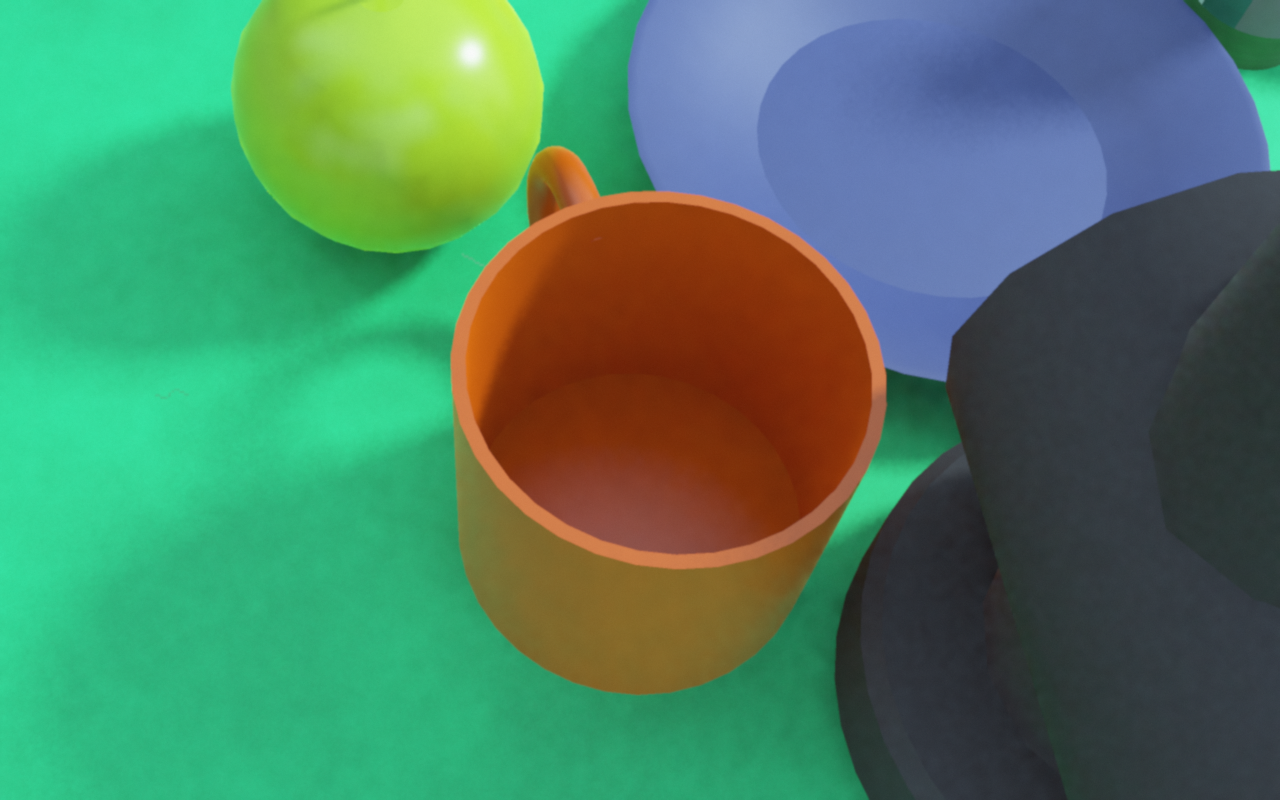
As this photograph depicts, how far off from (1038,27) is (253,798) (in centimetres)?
33.5

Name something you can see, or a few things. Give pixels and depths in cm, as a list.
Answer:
- plate (935, 132): 42.5 cm

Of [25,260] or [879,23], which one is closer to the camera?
[25,260]

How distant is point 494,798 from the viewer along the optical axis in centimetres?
31.5

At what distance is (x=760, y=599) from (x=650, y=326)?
0.088 m

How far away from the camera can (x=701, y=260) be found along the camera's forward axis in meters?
0.322

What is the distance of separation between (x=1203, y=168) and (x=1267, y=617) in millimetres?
238

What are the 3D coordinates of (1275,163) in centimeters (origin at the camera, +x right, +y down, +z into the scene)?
(20.5, -7.6, 43.8)

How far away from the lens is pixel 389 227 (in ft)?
1.142

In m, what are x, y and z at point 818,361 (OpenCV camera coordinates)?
(0.042, -0.009, 0.319)

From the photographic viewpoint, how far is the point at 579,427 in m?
0.361

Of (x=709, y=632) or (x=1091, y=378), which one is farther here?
(x=709, y=632)

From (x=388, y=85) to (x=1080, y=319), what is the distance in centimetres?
17.3

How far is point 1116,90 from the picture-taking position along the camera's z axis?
0.434 meters

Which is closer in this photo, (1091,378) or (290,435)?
(1091,378)

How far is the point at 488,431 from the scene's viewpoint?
0.346 metres

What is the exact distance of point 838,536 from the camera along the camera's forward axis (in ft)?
1.171

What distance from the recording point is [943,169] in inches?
16.43
